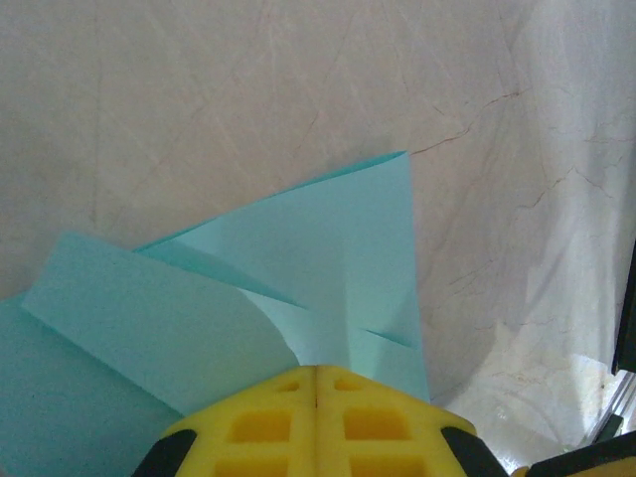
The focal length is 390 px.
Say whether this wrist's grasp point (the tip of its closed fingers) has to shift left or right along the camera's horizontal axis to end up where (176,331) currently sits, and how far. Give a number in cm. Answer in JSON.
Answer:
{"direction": "left", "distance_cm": 2.5}

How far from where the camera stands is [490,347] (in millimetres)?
165

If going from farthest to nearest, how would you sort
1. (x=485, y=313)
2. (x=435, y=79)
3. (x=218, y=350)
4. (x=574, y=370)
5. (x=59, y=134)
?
(x=574, y=370) → (x=485, y=313) → (x=435, y=79) → (x=218, y=350) → (x=59, y=134)

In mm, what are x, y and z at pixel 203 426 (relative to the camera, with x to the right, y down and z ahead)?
(-18, 31, 65)

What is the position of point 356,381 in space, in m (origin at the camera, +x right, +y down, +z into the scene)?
(0.009, 0.029, 0.081)

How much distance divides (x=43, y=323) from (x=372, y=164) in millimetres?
74

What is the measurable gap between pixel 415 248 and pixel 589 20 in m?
0.158

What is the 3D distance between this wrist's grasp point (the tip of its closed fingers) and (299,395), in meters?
0.019

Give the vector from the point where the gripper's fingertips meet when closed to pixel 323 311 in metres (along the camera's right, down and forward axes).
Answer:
(0.002, -0.018, 0.000)

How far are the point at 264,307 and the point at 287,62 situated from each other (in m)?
0.049

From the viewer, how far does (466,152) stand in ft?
0.412

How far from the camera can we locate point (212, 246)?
0.234 ft

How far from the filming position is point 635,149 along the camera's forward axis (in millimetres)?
284

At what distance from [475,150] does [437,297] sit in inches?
1.99

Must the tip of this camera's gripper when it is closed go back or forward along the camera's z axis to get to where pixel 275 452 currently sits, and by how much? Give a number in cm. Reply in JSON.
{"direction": "back", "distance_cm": 3.4}

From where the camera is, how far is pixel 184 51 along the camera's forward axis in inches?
2.47

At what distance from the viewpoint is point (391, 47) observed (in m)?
0.094

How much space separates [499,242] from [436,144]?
6.2 cm

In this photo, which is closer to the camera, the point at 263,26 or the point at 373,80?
the point at 263,26

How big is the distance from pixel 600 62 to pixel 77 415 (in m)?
0.262

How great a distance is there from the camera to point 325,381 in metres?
0.081

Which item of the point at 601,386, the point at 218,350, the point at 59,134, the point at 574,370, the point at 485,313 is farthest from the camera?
the point at 601,386

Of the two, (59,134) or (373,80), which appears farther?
(373,80)

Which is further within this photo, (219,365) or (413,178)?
(413,178)

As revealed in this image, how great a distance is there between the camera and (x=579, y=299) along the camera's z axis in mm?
249

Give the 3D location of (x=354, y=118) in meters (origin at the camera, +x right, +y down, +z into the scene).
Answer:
(0.010, -0.028, 0.090)

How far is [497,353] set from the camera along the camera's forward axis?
17.1 centimetres
